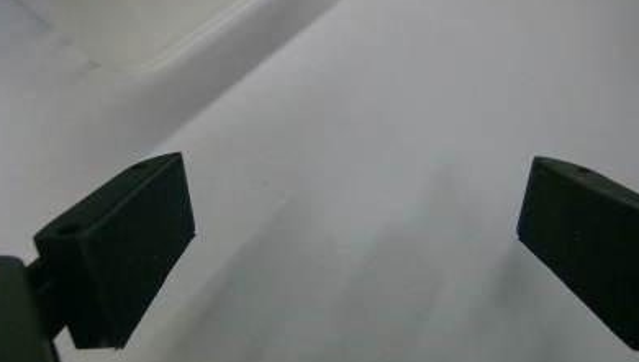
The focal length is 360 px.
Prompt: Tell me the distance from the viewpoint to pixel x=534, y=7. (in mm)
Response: 175 mm

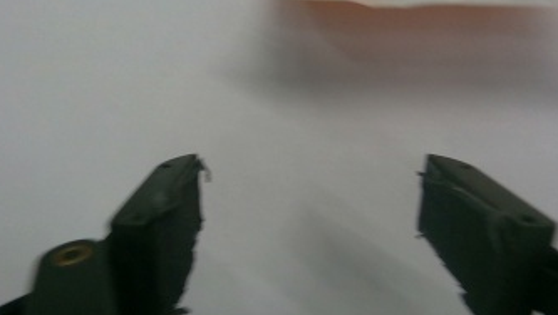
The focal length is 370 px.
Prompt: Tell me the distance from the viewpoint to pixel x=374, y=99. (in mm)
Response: 171 mm

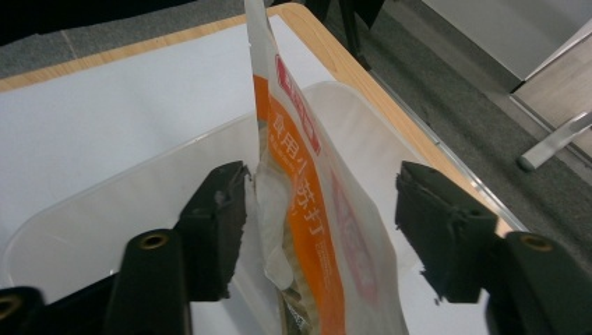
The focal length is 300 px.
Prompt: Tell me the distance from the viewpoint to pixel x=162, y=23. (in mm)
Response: 1209 mm

